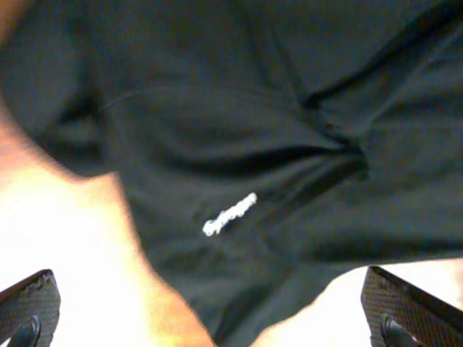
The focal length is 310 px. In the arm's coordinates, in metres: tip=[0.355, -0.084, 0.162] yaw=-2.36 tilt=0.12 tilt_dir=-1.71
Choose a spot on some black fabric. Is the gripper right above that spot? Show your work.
Black fabric: at (333, 106)
Spot straight below the gripper: (193, 144)
Offset right in the picture ≈ 0.109 m
Offset up in the picture ≈ 0.026 m
Picture right, in the arm's axes = (cos(yaw), sin(yaw)) = (cos(-2.36), sin(-2.36)) = (-0.710, -0.704)
Picture up, in the arm's axes = (-sin(yaw), cos(yaw)) = (0.704, -0.710)
Move = offset right × picture right + offset up × picture up = 0.109 × (-0.710, -0.704) + 0.026 × (0.704, -0.710) = (-0.059, -0.095) m
Target = tip + move = (0.355, -0.084) + (-0.059, -0.095) = (0.296, -0.179) m
Distance to move = √((-0.059)² + (-0.095)²) = 0.112 m
Lined up (within 0.02 m)? 0.112 ≥ 0.02, so no
